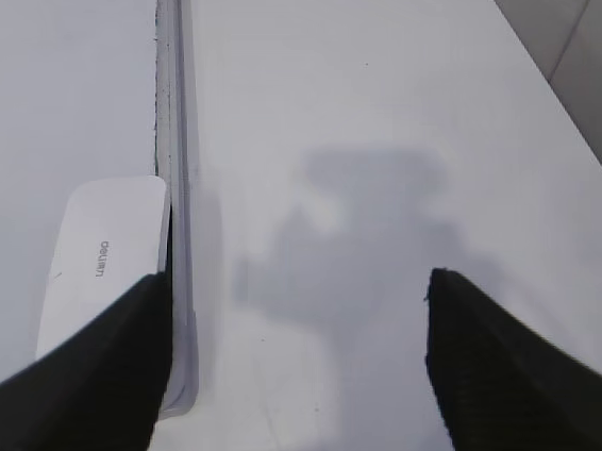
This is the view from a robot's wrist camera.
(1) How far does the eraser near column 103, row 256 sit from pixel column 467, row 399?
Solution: About 247 mm
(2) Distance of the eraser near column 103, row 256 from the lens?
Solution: About 301 mm
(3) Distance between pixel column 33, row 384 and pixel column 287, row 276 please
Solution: About 264 mm
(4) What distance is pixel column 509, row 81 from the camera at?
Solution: About 432 mm
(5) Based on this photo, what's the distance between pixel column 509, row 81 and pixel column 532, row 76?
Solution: About 21 mm
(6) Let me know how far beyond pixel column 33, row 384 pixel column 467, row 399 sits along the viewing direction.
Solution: About 22 mm
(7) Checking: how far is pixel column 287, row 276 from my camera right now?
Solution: About 340 mm
